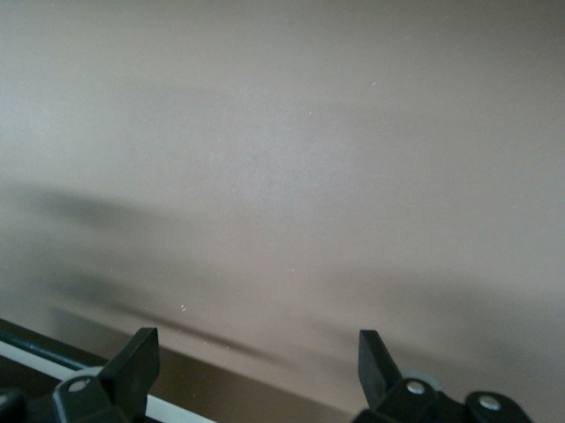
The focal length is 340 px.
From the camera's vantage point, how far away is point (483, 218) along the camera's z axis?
279 millimetres

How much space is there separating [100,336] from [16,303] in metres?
0.131

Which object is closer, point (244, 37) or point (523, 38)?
point (523, 38)

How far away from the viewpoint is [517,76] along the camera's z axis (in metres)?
0.274

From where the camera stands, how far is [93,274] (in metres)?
0.386

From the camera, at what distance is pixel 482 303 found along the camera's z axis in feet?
0.913

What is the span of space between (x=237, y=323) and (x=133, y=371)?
0.712ft

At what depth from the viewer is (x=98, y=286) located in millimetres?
384

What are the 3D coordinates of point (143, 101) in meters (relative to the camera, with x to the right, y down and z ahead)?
(-0.154, -0.121, 0.370)

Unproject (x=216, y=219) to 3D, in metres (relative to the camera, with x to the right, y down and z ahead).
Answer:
(-0.068, 0.007, 0.344)

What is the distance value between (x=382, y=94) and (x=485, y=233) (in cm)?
14.6

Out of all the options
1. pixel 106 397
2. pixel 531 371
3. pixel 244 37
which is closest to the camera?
pixel 106 397

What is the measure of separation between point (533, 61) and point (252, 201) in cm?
26.3

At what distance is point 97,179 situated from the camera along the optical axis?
1.266 ft

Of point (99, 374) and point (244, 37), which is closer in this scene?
point (99, 374)

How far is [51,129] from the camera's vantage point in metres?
0.405

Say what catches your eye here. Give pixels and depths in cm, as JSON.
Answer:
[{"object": "panel", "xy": [26, 358], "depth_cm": 28.5}]

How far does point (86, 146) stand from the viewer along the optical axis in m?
0.391
